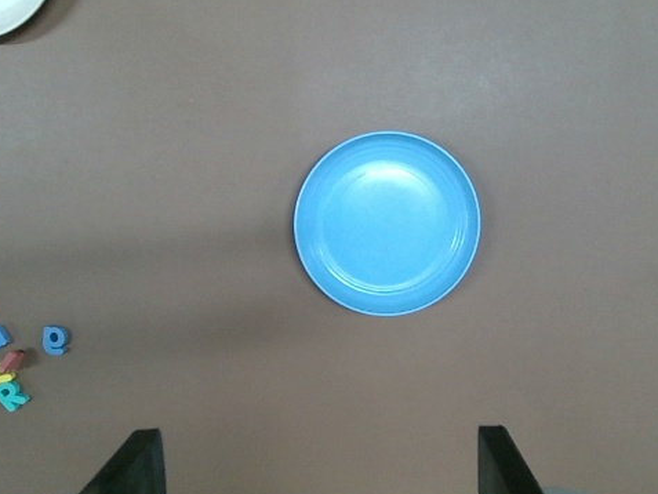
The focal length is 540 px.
the point at 167,134 z distance from camera (cm): 57.9
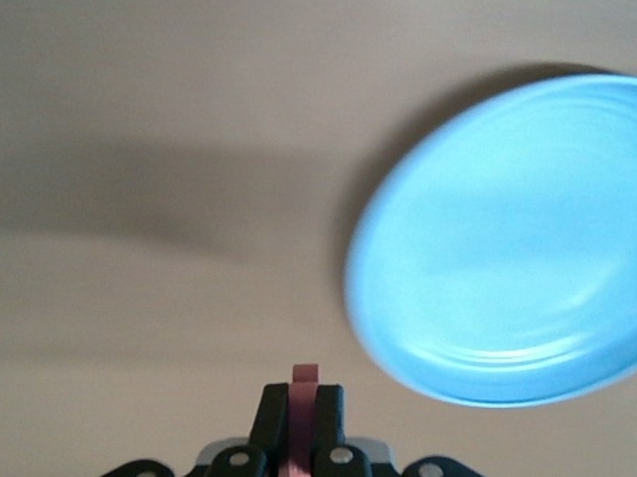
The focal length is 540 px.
the point at 97,154 z distance from camera (cm): 24.1
